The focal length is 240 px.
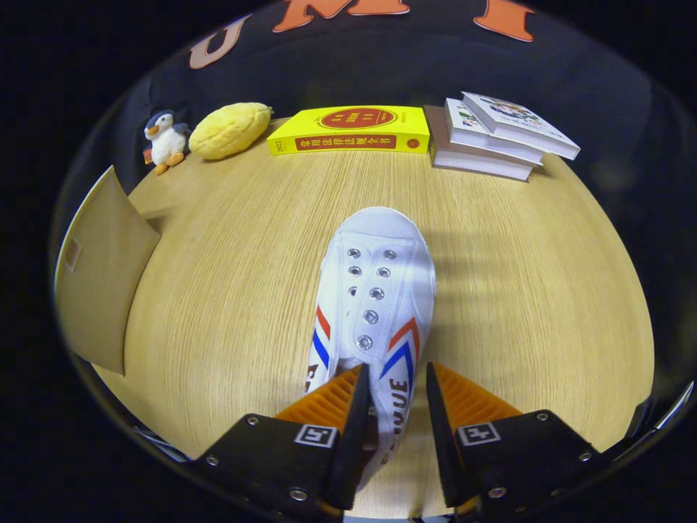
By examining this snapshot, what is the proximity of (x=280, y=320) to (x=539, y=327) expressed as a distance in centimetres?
24.2

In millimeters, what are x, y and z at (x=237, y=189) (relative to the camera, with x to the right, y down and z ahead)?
(-181, -128, 336)

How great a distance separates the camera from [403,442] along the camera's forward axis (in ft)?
0.40

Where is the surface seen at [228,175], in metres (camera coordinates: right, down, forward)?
(-0.226, -0.177, 0.369)

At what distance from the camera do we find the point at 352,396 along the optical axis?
0.333 feet

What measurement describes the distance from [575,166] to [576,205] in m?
0.45

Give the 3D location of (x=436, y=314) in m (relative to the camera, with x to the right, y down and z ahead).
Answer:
(0.074, 0.053, 0.189)

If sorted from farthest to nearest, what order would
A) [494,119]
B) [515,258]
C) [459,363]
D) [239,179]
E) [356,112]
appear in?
1. [356,112]
2. [239,179]
3. [494,119]
4. [515,258]
5. [459,363]

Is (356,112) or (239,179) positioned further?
(356,112)

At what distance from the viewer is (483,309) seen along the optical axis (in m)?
0.19

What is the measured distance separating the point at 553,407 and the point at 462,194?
1.007 feet

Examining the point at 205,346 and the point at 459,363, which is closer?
the point at 459,363

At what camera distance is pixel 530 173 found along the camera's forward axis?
0.31m

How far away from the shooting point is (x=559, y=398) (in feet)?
0.36

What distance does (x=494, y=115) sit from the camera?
0.824ft

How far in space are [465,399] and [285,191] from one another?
1.078 feet

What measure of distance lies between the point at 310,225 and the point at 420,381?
8.40 inches

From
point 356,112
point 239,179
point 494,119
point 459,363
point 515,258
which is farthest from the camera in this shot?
point 356,112

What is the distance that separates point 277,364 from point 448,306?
0.519 feet

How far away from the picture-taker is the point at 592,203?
26.3cm

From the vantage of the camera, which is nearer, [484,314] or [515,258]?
[484,314]

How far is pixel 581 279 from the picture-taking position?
7.21 inches

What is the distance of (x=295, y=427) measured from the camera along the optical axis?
7.0cm
